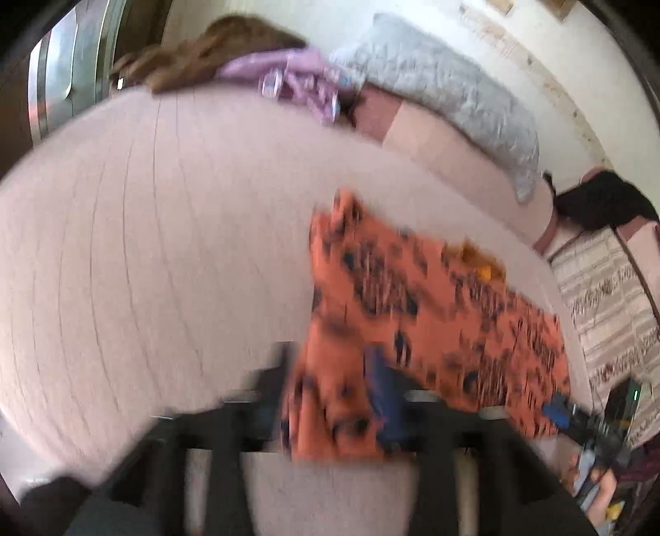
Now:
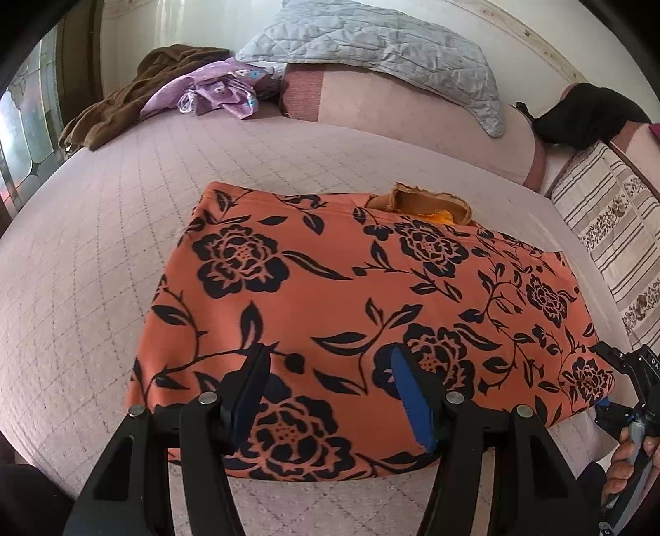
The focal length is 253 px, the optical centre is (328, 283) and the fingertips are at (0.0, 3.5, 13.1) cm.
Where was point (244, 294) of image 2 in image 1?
[392, 317]
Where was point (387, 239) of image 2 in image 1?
[462, 286]
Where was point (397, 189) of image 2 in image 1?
[465, 244]
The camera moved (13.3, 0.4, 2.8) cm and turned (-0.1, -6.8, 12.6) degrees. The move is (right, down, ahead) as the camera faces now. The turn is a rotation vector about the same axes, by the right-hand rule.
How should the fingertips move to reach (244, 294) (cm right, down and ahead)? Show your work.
Match in image 1: (392, 317)
Lens distortion: small
With the camera's turn undone = (392, 317) rotated by (0.1, 6.8, -12.6) degrees = (431, 299)
Parallax in x = 431 − 244 = 187 px
Pixels from centre = 431 − 328 = 103 px
Depth = (focal length × move right − pixels from centre × move ahead) ÷ parallax = (253 × 13.3 − 103 × 2.8) ÷ 187 = (3364.9 − 288.4) ÷ 187 = 3076.5 ÷ 187 = 16.5 cm
Right of the camera ≈ -5.7 cm
Down from the camera ≈ 0.7 cm
From the fingertips = (right, down, depth) − fingertips = (-5.7, 0.7, 16.5) − (0.0, 3.5, 13.1) = (-5.7, -2.8, 3.4) cm
Between the fingers? no
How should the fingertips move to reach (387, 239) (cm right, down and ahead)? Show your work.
Match in image 1: (462, 286)
Lens distortion: too large to triangulate
Estimated depth ≈ 21.7 cm
Right of the camera ≈ 5.3 cm
Down from the camera ≈ -3.9 cm
From the fingertips = (right, down, depth) − fingertips = (5.3, -3.9, 21.7) − (0.0, 3.5, 13.1) = (5.3, -7.4, 8.6) cm
Between the fingers? no
